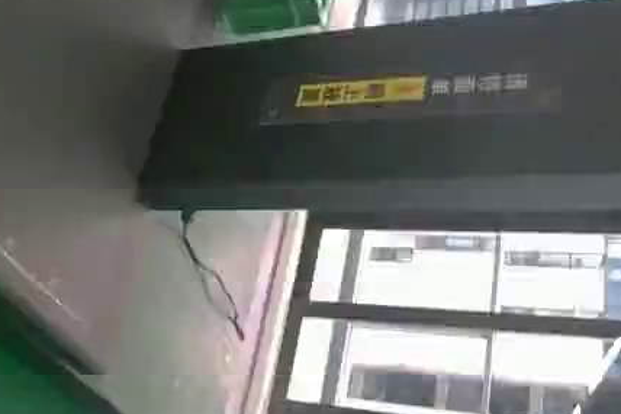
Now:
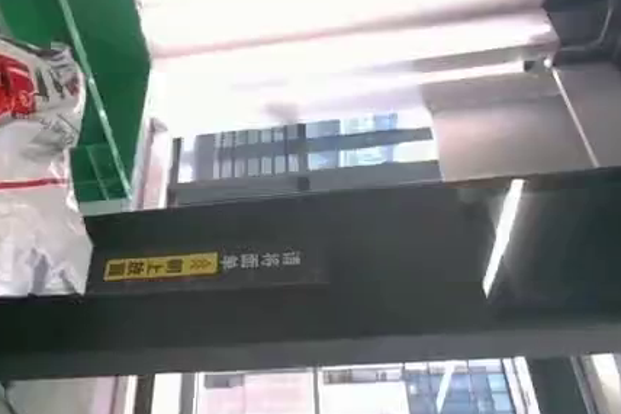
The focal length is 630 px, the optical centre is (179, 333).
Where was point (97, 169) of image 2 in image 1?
out of view
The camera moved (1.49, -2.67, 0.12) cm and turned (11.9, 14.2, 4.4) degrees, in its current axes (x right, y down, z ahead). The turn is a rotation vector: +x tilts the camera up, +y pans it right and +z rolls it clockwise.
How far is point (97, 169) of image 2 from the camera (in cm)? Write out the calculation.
Same point in image 1: out of view, so can't triangulate
Depth by eye ≈ 70.2 cm
